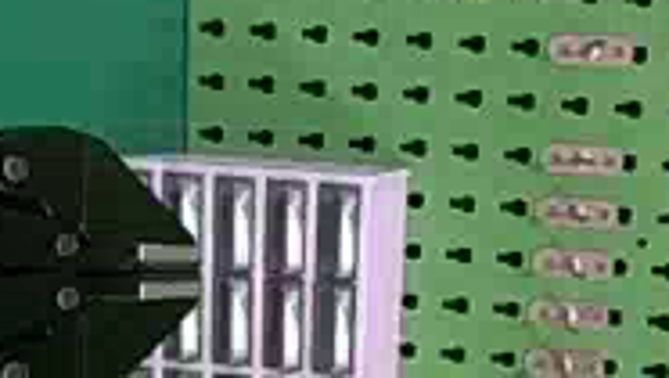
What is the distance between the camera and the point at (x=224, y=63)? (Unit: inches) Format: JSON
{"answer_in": 31.3}
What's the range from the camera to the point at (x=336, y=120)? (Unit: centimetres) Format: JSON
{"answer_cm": 76.8}
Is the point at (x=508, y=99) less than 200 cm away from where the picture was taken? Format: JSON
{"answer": true}
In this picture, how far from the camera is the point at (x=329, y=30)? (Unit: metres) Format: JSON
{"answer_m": 0.764}
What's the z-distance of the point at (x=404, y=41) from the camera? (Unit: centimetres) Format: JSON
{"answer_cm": 74.4}
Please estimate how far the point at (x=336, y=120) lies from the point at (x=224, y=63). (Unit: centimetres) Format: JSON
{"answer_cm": 12.0}
